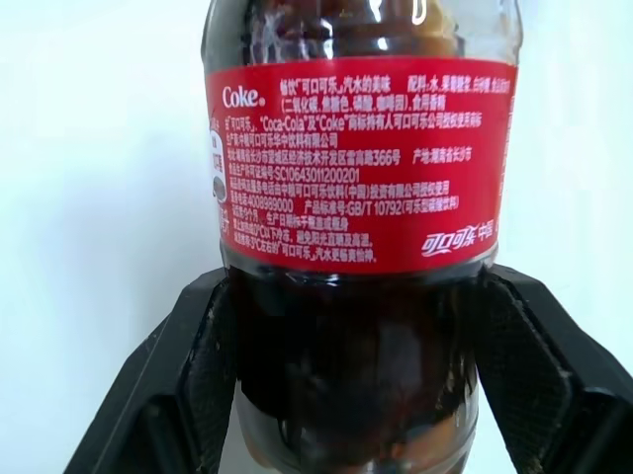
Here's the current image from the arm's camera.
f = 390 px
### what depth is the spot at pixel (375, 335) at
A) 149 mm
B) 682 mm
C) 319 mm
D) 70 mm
D) 70 mm

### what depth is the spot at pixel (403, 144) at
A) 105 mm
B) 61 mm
B) 61 mm

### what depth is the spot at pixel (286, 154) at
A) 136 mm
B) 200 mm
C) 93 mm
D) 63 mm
D) 63 mm

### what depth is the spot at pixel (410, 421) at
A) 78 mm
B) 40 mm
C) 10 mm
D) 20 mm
A) 78 mm

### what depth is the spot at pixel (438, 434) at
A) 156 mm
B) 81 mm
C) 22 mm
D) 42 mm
B) 81 mm

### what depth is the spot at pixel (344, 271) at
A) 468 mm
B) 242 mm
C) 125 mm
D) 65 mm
D) 65 mm

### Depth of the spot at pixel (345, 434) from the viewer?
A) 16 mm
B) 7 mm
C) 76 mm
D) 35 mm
C) 76 mm

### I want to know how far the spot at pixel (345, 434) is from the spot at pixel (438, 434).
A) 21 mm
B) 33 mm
A) 21 mm

